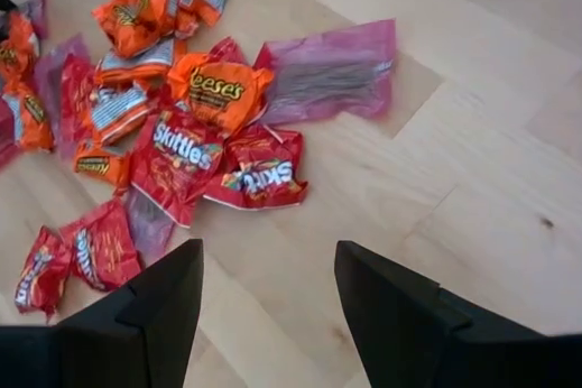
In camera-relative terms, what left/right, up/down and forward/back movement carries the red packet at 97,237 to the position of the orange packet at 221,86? right 0.104 meters, up 0.109 meters and back 0.050 meters
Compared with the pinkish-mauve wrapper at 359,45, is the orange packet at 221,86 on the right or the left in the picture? left
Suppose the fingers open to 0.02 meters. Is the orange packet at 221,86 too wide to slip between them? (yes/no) yes
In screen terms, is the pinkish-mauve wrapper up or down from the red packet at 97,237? up
